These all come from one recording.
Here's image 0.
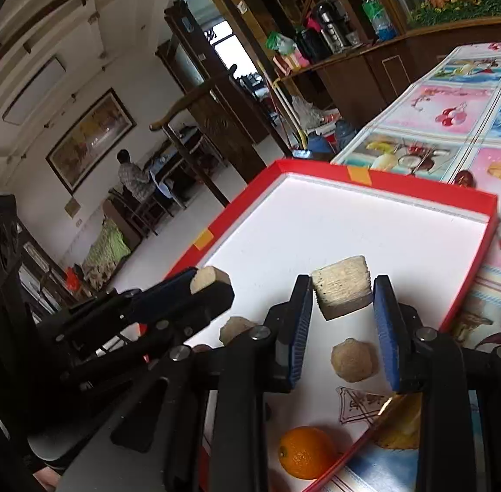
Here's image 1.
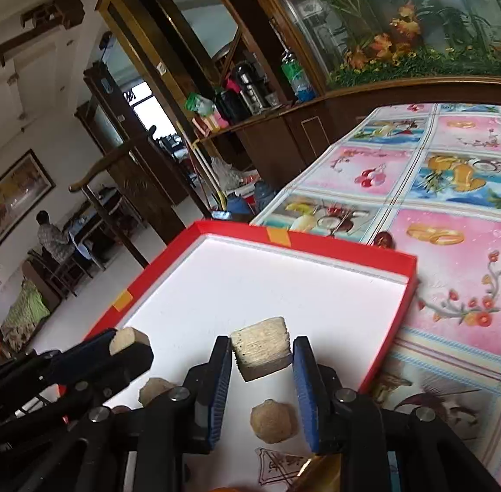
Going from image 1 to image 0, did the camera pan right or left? left
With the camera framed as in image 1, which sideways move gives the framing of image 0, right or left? left
